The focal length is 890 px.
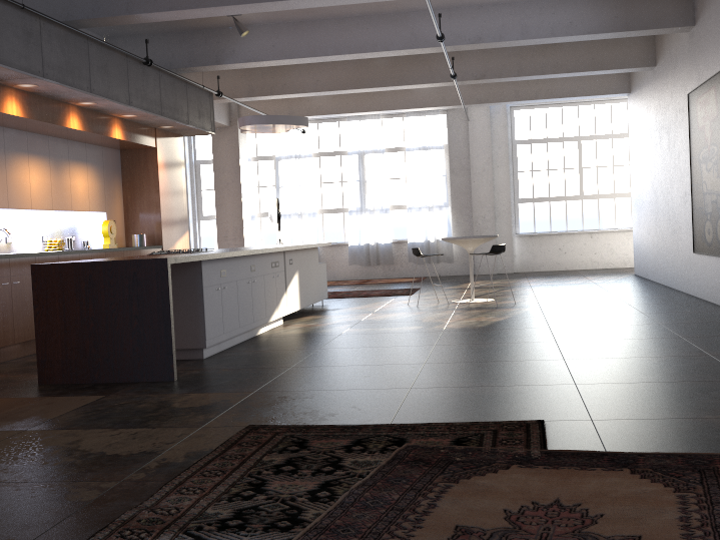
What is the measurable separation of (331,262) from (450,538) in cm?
1772

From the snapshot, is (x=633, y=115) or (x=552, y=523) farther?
(x=633, y=115)

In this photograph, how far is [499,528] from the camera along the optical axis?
3083 millimetres

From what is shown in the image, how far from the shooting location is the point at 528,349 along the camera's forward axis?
766 cm

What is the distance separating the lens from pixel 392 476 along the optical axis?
382cm

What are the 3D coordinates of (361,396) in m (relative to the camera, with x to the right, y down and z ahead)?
(0.01, 0.83, 5.86)

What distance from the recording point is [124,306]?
22.8ft

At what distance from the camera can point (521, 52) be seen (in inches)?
563

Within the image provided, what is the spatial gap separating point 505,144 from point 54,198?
1163 cm

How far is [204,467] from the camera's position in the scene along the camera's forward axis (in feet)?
13.6

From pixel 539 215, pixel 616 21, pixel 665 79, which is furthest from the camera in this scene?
pixel 539 215

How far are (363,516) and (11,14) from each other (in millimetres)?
6578

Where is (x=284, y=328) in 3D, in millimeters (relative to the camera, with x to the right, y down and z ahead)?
(-887, 687, 10502)

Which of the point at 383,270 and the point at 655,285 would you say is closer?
the point at 655,285

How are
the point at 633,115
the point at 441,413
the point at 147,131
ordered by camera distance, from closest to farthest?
the point at 441,413 < the point at 147,131 < the point at 633,115

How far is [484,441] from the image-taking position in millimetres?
4381

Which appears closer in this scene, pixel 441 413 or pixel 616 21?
pixel 441 413

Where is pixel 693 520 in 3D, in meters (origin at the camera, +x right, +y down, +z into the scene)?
(1.15, 0.86, 3.04)

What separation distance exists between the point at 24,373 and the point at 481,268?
44.2 feet

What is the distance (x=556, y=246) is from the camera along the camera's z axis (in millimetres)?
20007

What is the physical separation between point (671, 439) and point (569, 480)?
0.96m

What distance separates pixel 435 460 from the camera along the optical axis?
4.04 meters

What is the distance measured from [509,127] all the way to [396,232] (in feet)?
11.5
